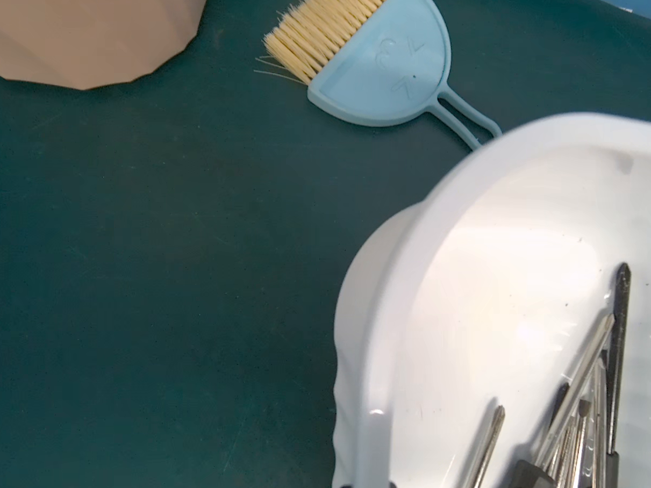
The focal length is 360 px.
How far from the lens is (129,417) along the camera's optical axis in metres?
0.17

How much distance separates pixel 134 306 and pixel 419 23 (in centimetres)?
23.5

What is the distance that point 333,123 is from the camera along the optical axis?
0.740ft

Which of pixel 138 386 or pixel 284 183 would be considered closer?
pixel 138 386

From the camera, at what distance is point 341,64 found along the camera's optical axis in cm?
23.1

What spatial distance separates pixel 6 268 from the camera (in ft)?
0.62

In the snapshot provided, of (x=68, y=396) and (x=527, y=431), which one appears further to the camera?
(x=68, y=396)

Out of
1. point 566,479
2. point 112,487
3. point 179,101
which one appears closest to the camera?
point 566,479

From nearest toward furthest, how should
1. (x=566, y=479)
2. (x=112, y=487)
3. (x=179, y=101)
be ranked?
(x=566, y=479), (x=112, y=487), (x=179, y=101)

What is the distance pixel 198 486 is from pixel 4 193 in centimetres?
16.3

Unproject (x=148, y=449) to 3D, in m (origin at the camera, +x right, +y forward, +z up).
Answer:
(-0.080, 0.171, -0.089)

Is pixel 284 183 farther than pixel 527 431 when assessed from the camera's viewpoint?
Yes

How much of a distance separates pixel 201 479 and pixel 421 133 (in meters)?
0.21

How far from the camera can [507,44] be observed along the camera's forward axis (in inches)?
10.04

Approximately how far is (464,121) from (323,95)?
92mm

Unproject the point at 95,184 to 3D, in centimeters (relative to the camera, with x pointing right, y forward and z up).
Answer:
(-11.6, 20.4, 2.8)

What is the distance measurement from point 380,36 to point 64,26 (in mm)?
164

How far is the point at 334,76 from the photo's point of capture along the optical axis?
228mm

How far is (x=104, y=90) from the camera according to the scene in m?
0.22

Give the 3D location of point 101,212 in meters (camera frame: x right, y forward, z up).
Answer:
(-0.112, 0.200, 0.014)

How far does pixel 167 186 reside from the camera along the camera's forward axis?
20.6cm

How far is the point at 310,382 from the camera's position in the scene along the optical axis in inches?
7.23

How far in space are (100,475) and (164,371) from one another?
0.05 m
